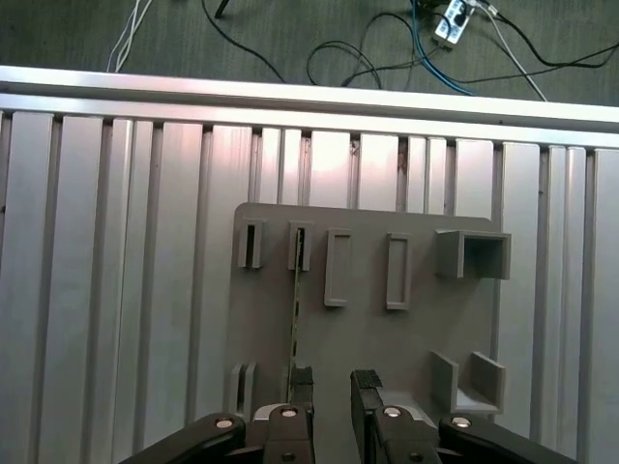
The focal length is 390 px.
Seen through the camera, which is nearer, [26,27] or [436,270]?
[436,270]

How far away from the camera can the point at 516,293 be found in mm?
310

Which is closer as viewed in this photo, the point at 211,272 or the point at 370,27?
the point at 211,272

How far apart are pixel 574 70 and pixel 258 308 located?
1.393 metres

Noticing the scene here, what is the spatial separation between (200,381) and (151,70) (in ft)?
3.673

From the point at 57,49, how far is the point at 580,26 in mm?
1635

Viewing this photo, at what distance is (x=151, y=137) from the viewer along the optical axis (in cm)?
30.6

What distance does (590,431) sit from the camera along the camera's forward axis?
308 mm

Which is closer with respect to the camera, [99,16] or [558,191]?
[558,191]

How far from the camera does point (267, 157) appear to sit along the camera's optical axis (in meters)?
0.309

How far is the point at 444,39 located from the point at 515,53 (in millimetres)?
241

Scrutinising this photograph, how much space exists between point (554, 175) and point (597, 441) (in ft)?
0.719

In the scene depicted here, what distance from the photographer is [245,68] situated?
3.786 ft

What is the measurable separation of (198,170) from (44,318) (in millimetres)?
168

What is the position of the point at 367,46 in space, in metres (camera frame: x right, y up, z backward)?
(0.181, 0.585, -1.167)

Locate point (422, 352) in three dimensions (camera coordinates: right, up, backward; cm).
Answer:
(8.9, -9.0, -29.9)

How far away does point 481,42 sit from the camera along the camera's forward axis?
1.181 m

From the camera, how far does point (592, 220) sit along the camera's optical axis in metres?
0.318

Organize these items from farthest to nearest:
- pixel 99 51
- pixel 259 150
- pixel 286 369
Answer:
pixel 99 51 > pixel 259 150 > pixel 286 369

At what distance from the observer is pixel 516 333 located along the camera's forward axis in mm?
309

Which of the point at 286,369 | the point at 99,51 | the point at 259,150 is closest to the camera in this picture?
the point at 286,369

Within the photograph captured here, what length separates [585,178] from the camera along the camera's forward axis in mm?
320

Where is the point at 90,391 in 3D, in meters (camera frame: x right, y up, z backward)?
(-0.171, -0.121, -0.298)
